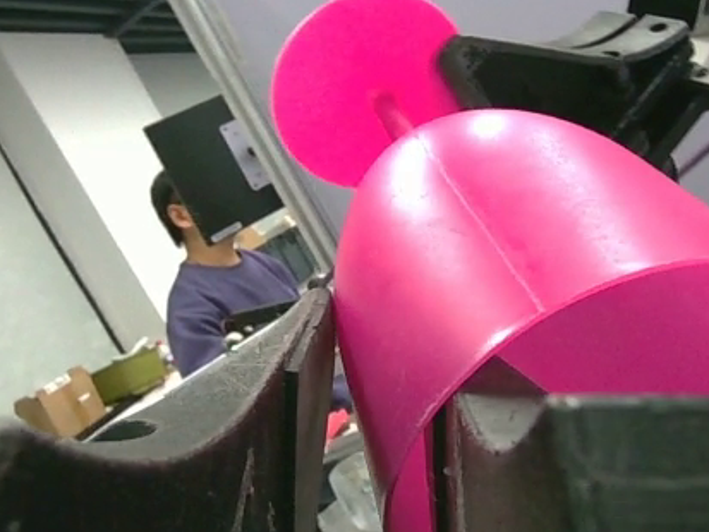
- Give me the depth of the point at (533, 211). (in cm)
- 10.9cm.
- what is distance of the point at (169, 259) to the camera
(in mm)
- 3591mm.
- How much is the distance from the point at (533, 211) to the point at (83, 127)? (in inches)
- 147.2in.
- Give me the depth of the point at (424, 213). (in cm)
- 12.2cm.
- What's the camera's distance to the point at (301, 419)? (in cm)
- 9.5cm.
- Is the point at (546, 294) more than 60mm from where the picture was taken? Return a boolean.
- True
